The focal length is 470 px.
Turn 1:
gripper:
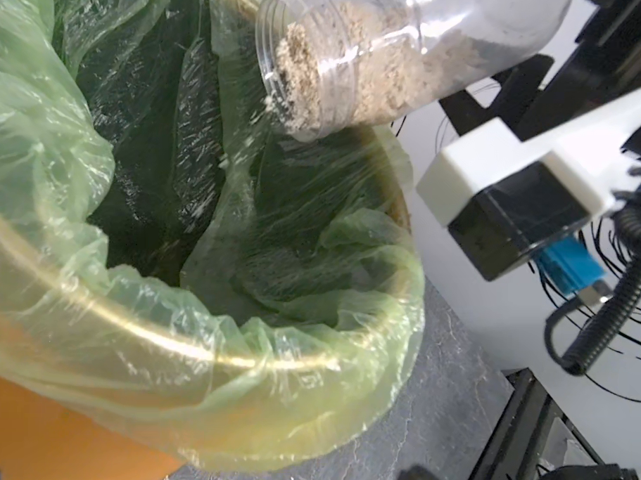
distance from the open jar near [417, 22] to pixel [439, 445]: 49 cm.
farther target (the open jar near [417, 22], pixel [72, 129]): The open jar near [417, 22].
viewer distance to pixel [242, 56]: 27 cm.
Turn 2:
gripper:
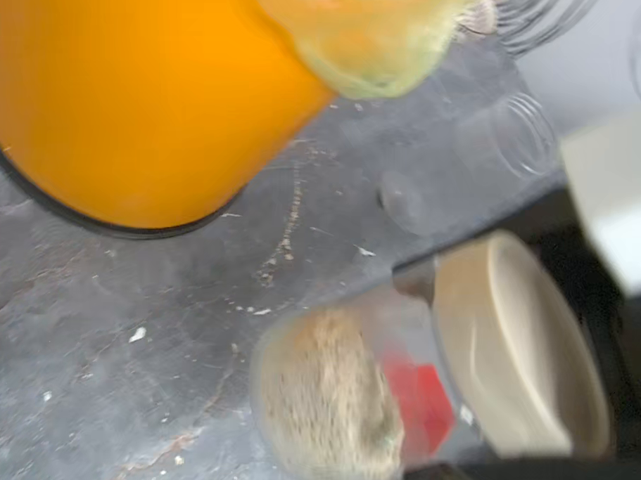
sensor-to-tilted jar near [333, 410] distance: 21 cm.
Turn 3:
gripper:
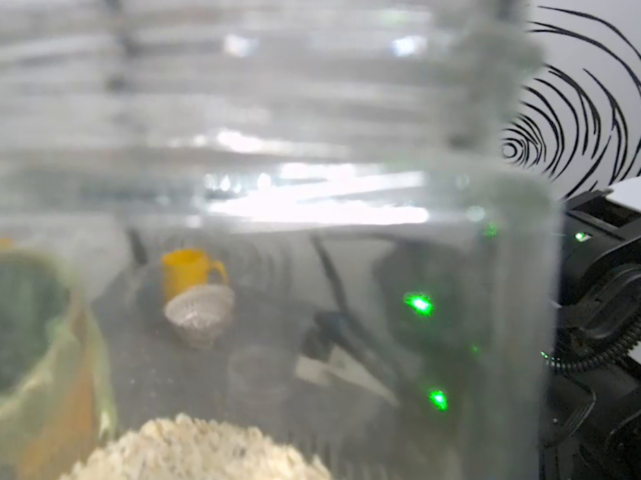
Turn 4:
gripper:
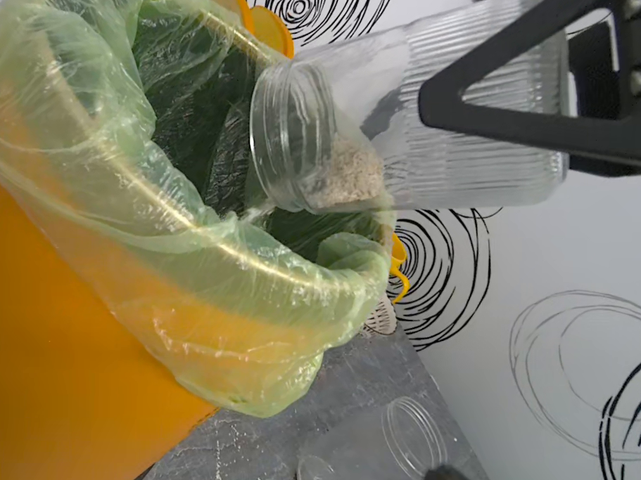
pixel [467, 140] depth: 21 cm.
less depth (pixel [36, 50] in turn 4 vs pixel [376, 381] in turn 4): Pixel [36, 50] in turn 4.
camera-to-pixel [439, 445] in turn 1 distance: 59 cm.
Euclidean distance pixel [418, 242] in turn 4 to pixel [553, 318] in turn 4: 23 cm.
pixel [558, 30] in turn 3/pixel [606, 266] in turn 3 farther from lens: Pixel [558, 30] in turn 3.
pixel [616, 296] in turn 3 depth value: 35 cm.
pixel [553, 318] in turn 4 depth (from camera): 78 cm.
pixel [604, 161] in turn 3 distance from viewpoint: 69 cm.
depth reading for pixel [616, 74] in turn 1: 22 cm.
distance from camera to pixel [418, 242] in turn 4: 91 cm.
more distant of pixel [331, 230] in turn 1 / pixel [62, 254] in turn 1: Pixel [331, 230] in turn 1.
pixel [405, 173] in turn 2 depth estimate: 51 cm.
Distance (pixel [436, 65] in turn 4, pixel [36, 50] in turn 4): 16 cm.
